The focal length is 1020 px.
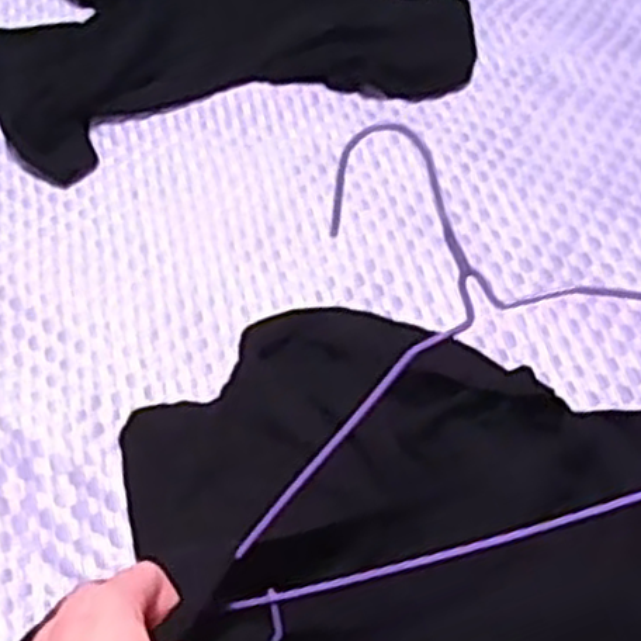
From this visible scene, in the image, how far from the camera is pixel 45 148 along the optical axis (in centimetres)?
85.5

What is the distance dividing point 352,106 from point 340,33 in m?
0.09

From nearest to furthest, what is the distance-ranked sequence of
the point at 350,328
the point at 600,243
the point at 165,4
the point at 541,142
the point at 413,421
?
the point at 413,421 < the point at 350,328 < the point at 600,243 < the point at 541,142 < the point at 165,4

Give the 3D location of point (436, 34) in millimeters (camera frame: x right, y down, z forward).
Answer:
(107, -266, 963)

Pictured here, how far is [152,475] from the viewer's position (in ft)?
2.08

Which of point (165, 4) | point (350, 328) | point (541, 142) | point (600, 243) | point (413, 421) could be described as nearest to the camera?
point (413, 421)

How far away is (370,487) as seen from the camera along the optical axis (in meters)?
0.61

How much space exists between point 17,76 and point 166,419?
1.297 feet

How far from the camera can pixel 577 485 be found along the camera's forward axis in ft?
2.02

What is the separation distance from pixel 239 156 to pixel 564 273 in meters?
0.29

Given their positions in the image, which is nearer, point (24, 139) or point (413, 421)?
point (413, 421)

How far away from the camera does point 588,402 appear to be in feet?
2.26

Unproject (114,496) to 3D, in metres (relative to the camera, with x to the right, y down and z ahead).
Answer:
(-0.131, 0.112, 0.641)

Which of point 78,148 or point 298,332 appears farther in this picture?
point 78,148

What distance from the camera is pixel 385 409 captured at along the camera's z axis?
0.65m

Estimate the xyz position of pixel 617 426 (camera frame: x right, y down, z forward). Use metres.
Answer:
(0.187, 0.067, 0.653)

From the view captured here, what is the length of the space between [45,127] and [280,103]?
0.679 feet

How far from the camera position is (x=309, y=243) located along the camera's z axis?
79.5cm

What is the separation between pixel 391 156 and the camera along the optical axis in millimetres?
866

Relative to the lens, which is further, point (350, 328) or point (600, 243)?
point (600, 243)

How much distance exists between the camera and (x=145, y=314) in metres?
0.75

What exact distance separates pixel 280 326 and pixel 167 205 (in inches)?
7.05

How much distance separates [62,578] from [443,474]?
0.787 feet
